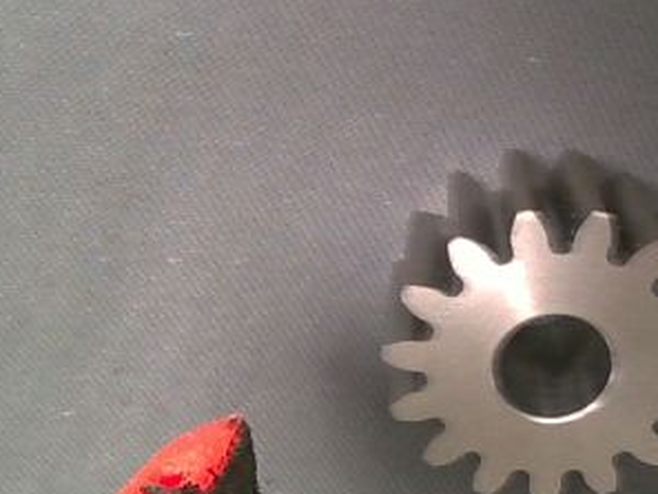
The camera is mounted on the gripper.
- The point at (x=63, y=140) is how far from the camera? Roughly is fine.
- 5 inches
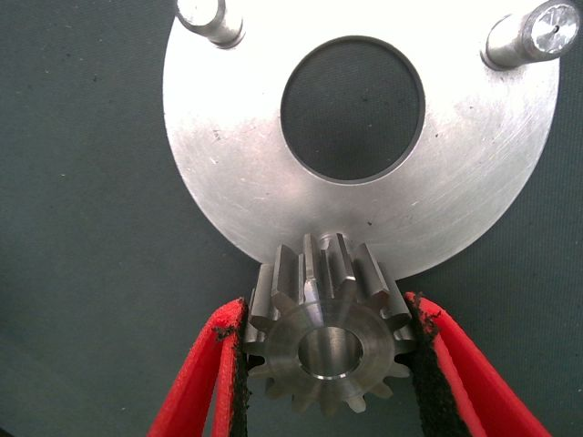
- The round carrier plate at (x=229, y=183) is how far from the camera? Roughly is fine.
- 5 inches
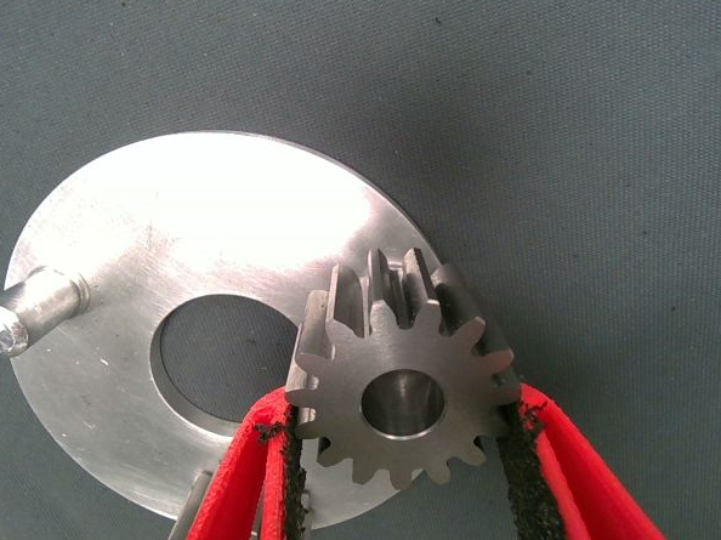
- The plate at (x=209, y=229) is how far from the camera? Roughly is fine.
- 5 inches
